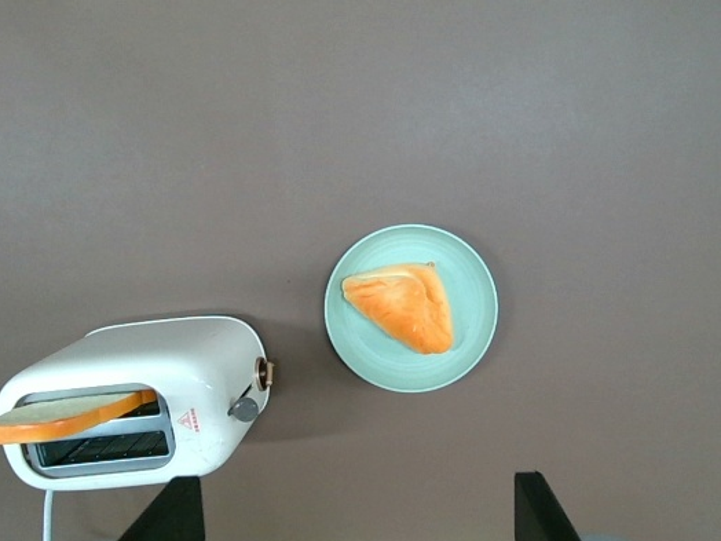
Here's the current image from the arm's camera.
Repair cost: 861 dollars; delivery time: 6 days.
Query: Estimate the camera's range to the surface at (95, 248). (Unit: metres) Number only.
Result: 0.654
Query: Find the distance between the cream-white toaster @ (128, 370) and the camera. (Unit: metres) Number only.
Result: 0.502
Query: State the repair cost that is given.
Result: The repair cost is 861 dollars.
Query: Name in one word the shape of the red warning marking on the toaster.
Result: Triangle
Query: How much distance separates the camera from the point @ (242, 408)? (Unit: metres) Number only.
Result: 0.512
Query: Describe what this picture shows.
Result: A toaster with a slice of bread in it stands on a plain surface beside a round plate holding a triangular pastry, with two dark gripper fingers at the bottom edge.
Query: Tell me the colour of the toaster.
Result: The toaster is white.
